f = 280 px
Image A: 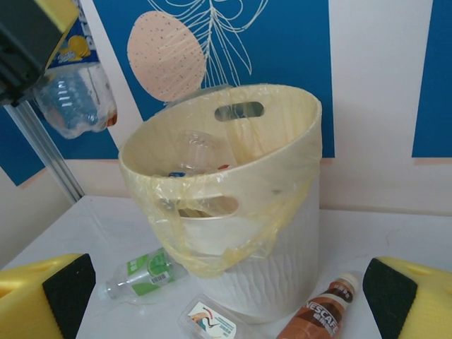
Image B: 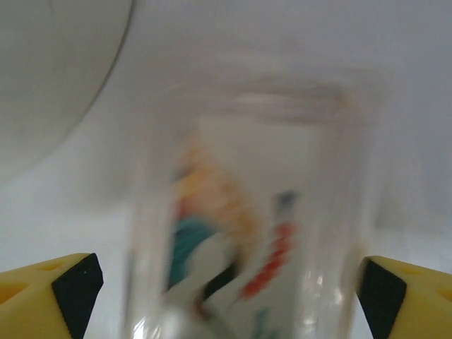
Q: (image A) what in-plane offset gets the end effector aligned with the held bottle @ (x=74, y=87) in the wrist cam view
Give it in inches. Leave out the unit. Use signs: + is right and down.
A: -5.3, -1.1
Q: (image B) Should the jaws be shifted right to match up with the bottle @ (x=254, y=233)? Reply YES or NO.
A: YES
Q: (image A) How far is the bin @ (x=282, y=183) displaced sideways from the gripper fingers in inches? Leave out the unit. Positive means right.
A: 2.2
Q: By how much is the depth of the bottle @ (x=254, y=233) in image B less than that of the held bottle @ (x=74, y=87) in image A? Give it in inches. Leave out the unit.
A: 5.1
